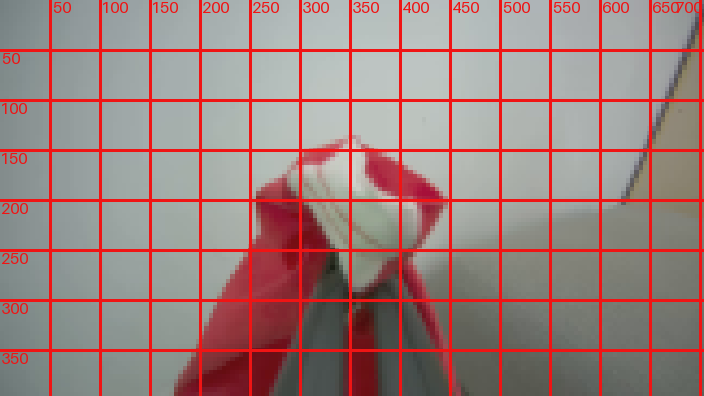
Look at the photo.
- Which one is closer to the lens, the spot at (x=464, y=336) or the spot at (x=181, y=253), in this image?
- The spot at (x=181, y=253).
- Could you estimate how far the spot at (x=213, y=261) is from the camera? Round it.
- 46 cm.
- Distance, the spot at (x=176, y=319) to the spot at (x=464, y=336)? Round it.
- 54 cm.
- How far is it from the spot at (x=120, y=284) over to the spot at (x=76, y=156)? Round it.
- 20 cm.
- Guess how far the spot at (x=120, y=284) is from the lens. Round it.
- 40 cm.
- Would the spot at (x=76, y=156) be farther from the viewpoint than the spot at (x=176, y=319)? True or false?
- False.
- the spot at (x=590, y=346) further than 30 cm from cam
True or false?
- True.
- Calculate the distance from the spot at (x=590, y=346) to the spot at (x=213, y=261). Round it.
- 61 cm.
